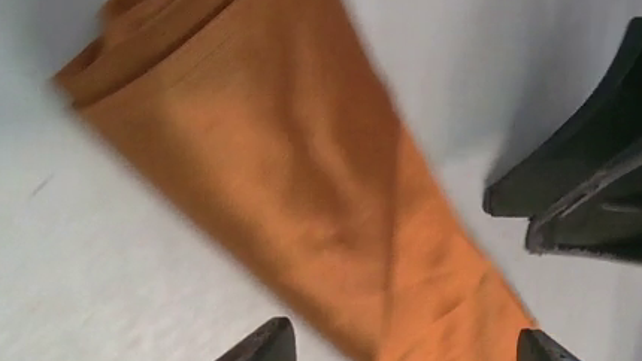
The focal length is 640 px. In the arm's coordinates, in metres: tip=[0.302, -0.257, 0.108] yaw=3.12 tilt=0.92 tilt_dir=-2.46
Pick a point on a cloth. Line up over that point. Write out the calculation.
Cloth: at (224, 82)
Spot straight below the gripper: (200, 249)
Gap right in the picture ≈ 0.004 m
Gap up in the picture ≈ 0.055 m
Picture right, in the arm's axes = (cos(yaw), sin(yaw)) = (cos(3.12), sin(3.12)) = (-1.000, 0.022)
Picture up, in the arm's axes = (-sin(yaw), cos(yaw)) = (-0.022, -1.000)
Move = gap right · picture right + gap up · picture up = 0.004 · (-1.000, 0.022) + 0.055 · (-0.022, -1.000) = (-0.005, -0.055) m
Target = tip + move = (0.302, -0.257) + (-0.005, -0.055) = (0.297, -0.312) m
Length of the move = √((-0.005)² + (-0.055)²) = 0.055 m
Already lined up (within 0.02 m)? 0.055 ≥ 0.02, so no
